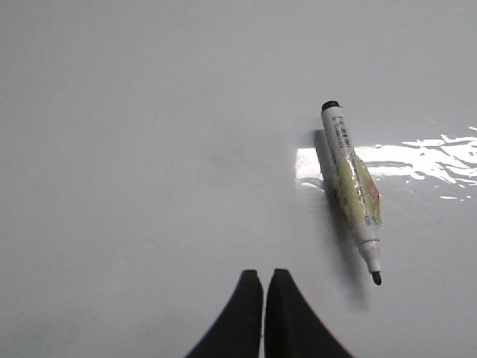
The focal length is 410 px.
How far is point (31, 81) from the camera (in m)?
0.332
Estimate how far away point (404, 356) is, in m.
0.248
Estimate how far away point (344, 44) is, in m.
0.351
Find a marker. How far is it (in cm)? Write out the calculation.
Position in the image: (356, 190)
Edge pixels: (337, 200), (374, 184)
Apparent size = √((374 - 337)² + (200 - 184)²) = 40 px
Actual size ≈ 2.6 cm
Distance = focal length × actual size / apparent size = 410 × 2.6 / 40 = 26.6 cm
